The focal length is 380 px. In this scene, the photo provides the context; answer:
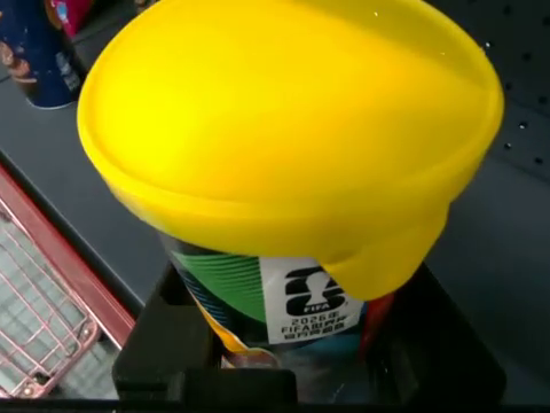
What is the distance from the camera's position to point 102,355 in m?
1.123

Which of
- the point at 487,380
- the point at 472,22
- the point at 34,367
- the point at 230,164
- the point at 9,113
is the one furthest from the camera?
the point at 34,367

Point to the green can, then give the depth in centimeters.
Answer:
(291, 161), 5.0 centimeters

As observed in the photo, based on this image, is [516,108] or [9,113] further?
[9,113]

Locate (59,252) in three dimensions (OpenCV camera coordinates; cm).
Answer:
(-17.1, 3.7, 29.1)

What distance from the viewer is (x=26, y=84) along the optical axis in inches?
13.54

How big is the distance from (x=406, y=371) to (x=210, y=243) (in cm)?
4.9

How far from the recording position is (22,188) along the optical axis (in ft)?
1.064

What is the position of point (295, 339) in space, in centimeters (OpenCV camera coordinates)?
(0.4, 2.5, 7.2)

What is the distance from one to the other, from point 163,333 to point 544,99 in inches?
12.52

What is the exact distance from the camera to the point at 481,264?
0.901 ft

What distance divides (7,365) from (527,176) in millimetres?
1358

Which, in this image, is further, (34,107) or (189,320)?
(34,107)

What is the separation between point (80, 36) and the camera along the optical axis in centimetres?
45.0

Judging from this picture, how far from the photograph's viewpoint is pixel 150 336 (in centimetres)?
7.8

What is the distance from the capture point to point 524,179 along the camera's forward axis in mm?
320

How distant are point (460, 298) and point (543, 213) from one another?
4.18 inches

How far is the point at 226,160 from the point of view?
5.0 cm
